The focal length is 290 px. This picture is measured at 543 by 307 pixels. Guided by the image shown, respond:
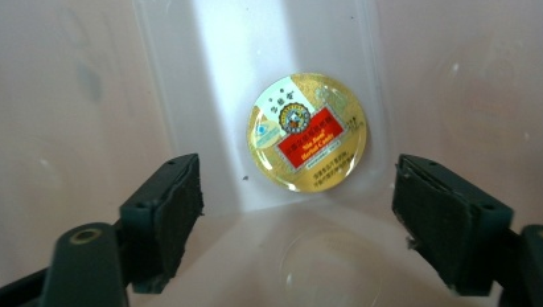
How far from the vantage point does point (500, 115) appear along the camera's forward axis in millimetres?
189

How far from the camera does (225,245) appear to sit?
19.9 cm

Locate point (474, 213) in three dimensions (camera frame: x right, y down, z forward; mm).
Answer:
(47, 14, 65)

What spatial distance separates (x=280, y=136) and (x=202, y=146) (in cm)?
5.8

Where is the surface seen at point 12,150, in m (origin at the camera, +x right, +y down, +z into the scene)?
(-0.178, -0.002, 0.197)

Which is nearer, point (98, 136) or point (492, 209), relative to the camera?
point (492, 209)

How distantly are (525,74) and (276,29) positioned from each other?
0.16 meters

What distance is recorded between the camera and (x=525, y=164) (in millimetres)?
193

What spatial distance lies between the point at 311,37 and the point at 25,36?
0.610ft

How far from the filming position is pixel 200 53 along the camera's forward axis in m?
0.19

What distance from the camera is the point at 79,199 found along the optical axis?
0.653ft

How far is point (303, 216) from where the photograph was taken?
19.8 cm

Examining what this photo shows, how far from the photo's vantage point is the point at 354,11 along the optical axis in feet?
0.59

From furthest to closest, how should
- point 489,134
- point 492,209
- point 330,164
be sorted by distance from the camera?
point 489,134 > point 330,164 > point 492,209

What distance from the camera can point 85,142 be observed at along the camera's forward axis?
0.19 meters

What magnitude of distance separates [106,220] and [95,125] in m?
0.07

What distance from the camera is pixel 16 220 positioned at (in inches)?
8.00

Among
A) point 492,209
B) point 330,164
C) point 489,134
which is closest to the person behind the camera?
point 492,209

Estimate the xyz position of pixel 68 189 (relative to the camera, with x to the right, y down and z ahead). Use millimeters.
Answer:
(-141, 25, 198)

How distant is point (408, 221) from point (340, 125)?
8.4 centimetres

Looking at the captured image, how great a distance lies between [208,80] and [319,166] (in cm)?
9.1

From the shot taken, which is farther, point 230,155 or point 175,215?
point 230,155
